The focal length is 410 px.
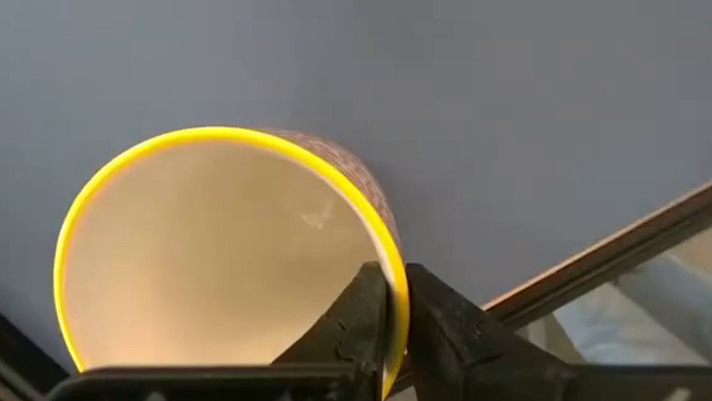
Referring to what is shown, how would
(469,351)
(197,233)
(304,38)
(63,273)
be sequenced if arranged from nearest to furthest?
(469,351)
(63,273)
(197,233)
(304,38)

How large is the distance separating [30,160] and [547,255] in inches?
10.78

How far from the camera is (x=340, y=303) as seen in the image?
81 mm

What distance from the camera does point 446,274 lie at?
21.9cm

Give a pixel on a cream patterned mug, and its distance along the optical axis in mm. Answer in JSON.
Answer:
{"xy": [228, 256], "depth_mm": 137}

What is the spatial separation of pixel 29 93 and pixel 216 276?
152mm

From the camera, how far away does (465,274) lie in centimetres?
21.8

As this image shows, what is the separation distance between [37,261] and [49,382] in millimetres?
83

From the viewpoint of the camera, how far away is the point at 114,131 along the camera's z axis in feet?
0.67

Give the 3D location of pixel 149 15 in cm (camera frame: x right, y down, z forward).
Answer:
(-9.3, -8.3, 18.3)

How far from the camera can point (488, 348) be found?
6.2 centimetres

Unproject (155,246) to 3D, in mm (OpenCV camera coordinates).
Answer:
(-59, 14, 120)

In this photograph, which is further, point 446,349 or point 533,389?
point 446,349

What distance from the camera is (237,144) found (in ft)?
0.30

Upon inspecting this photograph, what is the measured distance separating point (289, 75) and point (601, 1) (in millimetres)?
138

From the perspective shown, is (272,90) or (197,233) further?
(272,90)

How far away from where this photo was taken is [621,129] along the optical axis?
189 mm

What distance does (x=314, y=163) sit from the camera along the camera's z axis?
8.9 centimetres
